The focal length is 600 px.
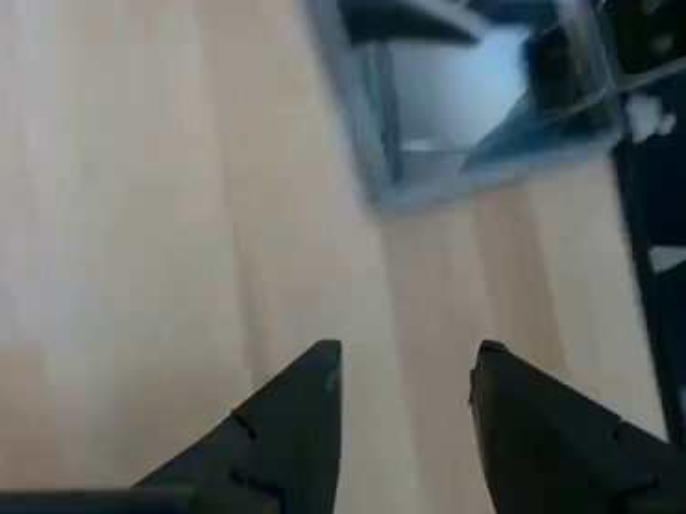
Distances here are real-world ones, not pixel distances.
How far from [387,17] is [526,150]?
74mm

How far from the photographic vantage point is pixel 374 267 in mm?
173

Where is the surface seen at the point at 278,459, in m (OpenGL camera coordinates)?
(-0.007, -0.022, -0.064)

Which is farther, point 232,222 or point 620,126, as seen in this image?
point 620,126

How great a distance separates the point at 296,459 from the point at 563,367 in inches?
6.89

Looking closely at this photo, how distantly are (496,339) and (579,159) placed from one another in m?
0.099

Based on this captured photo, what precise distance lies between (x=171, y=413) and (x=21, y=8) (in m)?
0.093

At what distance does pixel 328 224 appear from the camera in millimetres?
166

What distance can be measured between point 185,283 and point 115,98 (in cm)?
4.5

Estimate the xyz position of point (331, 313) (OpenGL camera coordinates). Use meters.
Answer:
(-0.003, -0.015, -0.161)

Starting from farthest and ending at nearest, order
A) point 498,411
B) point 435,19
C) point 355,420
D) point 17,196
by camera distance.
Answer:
point 435,19 > point 355,420 > point 17,196 > point 498,411

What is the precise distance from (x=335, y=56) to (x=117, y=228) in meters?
0.087

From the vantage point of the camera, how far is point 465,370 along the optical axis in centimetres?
18.6

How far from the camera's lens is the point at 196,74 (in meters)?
0.152

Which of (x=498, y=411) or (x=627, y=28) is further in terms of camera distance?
(x=627, y=28)

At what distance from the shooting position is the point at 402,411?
0.553 feet

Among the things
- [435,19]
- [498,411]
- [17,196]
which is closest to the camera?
[498,411]

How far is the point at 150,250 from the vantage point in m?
0.136

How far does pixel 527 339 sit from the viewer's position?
8.16 inches

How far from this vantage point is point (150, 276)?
0.135 m

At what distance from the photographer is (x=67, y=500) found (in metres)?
0.036

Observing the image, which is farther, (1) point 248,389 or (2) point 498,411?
(1) point 248,389

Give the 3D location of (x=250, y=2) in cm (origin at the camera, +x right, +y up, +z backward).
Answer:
(-2.6, 7.0, -16.7)
